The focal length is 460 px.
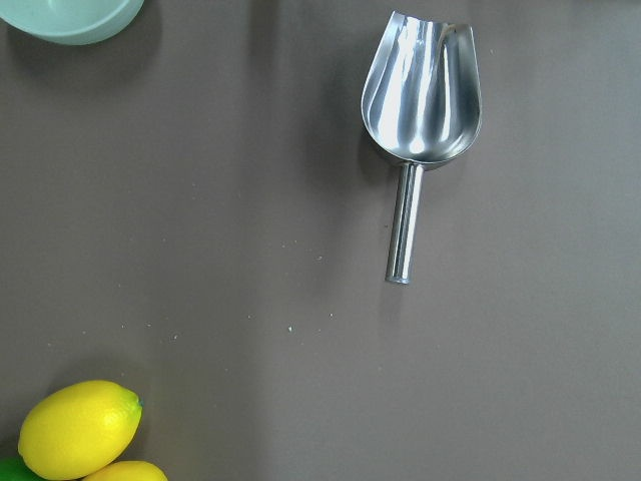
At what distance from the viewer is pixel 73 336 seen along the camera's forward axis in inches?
15.51

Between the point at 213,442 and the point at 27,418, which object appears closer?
the point at 27,418

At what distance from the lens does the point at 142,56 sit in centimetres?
40.9

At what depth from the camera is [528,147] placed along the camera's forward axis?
41.5 cm

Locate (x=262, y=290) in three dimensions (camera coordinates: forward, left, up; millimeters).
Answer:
(401, 51, -44)

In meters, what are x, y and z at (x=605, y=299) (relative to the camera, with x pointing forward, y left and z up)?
(0.409, -0.251, -0.053)

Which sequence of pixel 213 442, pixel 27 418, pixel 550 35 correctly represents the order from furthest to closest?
pixel 550 35
pixel 213 442
pixel 27 418

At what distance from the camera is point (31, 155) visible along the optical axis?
1.317ft

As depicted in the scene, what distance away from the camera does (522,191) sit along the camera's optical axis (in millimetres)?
412

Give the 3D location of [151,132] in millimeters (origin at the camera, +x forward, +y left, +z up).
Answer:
(406, 149, 93)

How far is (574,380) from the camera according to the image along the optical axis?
1.325 ft

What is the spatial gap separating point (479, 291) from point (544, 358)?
81mm

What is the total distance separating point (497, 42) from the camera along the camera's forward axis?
0.42 m

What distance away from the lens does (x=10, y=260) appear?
39.6 cm

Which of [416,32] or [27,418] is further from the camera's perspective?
[416,32]

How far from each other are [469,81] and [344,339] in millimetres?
241

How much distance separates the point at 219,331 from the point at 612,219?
1.183ft

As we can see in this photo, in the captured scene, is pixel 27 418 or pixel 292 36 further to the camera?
pixel 292 36

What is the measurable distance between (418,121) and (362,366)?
214 millimetres

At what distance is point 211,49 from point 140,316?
0.24 metres

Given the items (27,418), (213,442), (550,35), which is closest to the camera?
(27,418)

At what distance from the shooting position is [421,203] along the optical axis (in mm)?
409
